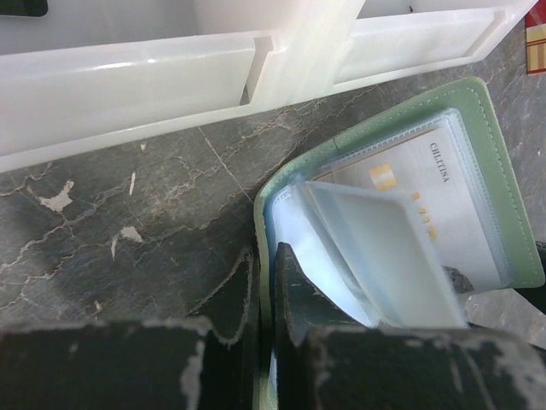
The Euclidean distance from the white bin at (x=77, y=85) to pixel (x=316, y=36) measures 59 mm.
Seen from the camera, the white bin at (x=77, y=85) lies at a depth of 77 mm.
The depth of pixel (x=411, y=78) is 197 mm.
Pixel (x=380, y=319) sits 148 mm from the camera.
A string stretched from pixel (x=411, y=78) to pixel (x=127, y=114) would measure 161 mm.
